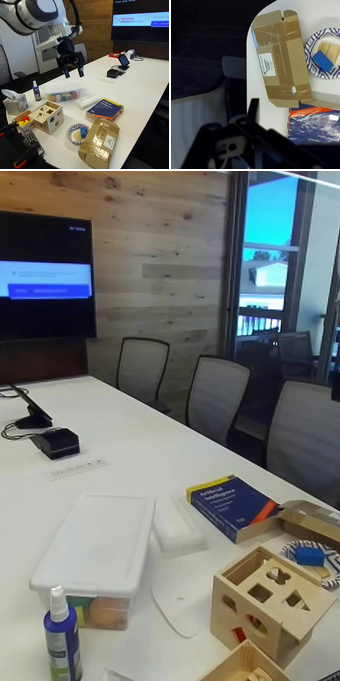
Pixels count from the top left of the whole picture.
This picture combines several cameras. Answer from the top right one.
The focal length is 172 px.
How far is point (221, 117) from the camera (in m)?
0.950
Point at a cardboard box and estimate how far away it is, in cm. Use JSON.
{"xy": [283, 61], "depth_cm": 52.0}
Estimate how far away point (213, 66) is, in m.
1.533
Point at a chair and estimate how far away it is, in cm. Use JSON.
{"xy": [175, 122], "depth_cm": 64.7}
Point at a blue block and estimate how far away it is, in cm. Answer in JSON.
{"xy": [323, 61], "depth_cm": 52.0}
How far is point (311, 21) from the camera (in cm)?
52.2
